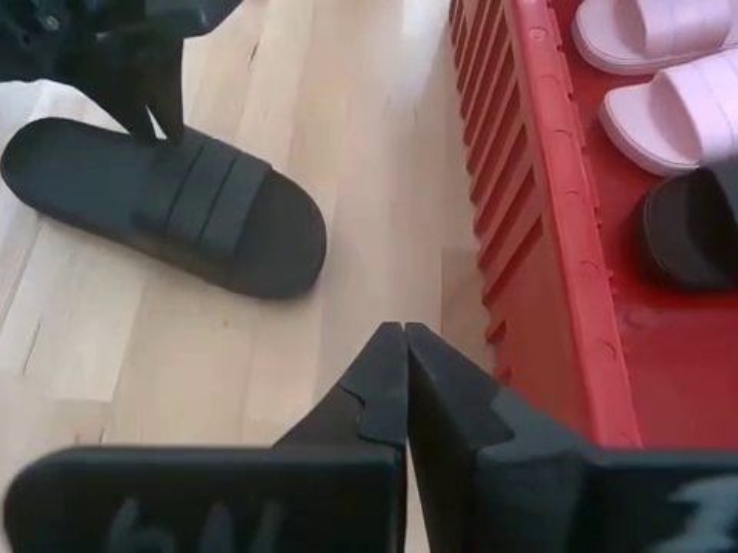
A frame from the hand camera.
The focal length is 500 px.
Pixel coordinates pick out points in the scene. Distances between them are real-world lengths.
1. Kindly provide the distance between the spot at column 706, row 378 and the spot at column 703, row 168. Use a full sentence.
The distance separating the spot at column 706, row 378 and the spot at column 703, row 168 is roughly 16.6 cm.
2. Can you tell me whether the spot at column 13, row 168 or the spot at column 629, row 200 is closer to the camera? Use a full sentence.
For the spot at column 13, row 168 versus the spot at column 629, row 200, closer to the camera is the spot at column 13, row 168.
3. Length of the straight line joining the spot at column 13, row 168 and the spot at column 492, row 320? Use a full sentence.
The actual distance between the spot at column 13, row 168 and the spot at column 492, row 320 is close to 38.6 cm.
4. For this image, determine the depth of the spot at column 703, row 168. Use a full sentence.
Looking through the camera, the spot at column 703, row 168 is about 40.3 cm away.
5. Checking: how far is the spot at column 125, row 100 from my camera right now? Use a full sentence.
The spot at column 125, row 100 sits 33.5 cm from the camera.
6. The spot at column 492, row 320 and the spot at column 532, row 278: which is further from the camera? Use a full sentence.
Of the two, the spot at column 492, row 320 and the spot at column 532, row 278, the farther is the spot at column 492, row 320.
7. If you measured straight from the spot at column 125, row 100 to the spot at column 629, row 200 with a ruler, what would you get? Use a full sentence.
Measured point to point, the spot at column 125, row 100 and the spot at column 629, row 200 are 40.9 cm apart.
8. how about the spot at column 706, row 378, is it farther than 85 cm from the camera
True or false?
false
